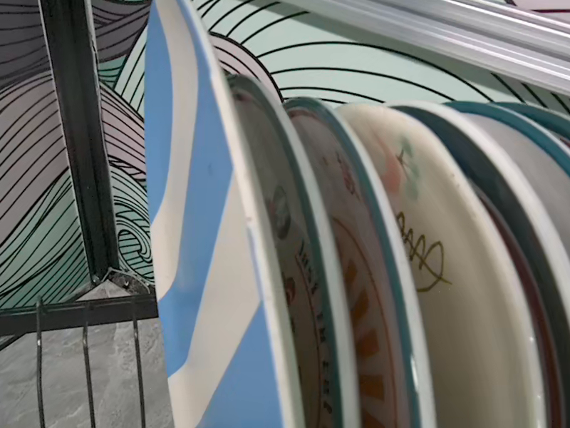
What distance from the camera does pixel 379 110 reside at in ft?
0.474

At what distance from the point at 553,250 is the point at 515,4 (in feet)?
0.774

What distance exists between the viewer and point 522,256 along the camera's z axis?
0.375 feet

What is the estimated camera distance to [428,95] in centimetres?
34.1

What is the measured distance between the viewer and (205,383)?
14.9 cm

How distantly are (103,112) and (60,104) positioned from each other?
43 mm

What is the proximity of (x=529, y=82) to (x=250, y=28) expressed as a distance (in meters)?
0.221

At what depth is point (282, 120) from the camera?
0.394 ft

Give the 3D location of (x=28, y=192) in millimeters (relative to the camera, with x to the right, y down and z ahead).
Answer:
(-289, -21, 553)

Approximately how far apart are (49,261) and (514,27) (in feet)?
1.845

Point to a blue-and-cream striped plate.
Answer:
(217, 308)

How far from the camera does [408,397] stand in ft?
0.315

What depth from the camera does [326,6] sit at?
13.25 inches

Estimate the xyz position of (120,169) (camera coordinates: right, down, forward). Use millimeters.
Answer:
(-193, -48, 578)

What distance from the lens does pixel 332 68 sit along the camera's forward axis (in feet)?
1.237
